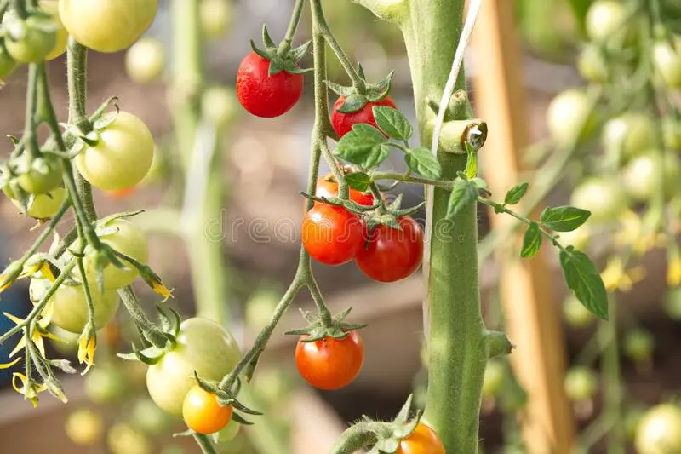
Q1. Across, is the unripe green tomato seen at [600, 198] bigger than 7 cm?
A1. No

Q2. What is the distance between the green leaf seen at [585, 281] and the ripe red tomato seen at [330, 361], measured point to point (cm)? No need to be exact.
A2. Approx. 9 cm

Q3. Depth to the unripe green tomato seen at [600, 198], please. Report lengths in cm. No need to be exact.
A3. Approx. 72 cm

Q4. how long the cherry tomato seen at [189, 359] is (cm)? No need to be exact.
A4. Approx. 3 cm

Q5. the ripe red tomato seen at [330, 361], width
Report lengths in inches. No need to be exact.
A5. Approx. 1 in

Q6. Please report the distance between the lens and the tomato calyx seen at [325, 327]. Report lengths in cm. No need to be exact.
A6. Approx. 42 cm

